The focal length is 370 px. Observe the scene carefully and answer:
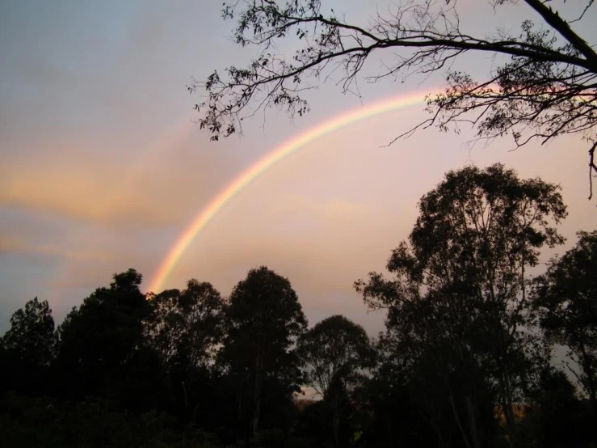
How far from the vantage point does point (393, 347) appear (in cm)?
2295

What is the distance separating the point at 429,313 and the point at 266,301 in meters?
15.3

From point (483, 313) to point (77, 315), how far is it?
35.1m

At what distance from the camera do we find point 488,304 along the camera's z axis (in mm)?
18406

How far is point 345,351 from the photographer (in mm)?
37219

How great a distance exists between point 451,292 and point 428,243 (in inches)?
112

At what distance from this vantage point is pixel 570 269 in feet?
64.7

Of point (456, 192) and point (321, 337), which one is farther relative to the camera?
point (321, 337)

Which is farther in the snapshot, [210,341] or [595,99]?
[210,341]

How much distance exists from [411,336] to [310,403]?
78.5 ft

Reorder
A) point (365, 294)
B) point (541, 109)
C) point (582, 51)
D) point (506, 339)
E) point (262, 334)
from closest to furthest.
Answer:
point (582, 51) < point (541, 109) < point (506, 339) < point (365, 294) < point (262, 334)

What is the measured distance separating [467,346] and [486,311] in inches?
87.8

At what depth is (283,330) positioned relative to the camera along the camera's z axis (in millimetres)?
32375

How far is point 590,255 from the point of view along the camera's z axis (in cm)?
1916

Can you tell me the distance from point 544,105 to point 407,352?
66.1ft

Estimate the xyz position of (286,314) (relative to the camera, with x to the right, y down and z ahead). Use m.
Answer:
(-1.05, 7.83, 32.50)

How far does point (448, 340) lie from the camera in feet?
66.2

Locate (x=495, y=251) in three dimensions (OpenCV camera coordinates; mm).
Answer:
(9831, 1350, 18641)

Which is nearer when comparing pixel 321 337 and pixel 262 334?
pixel 262 334

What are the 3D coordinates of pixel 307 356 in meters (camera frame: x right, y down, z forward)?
(0.90, 13.31, 37.66)

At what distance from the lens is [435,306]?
2067 cm

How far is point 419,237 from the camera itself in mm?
20891

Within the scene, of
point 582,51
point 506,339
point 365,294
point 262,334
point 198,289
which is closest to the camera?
point 582,51
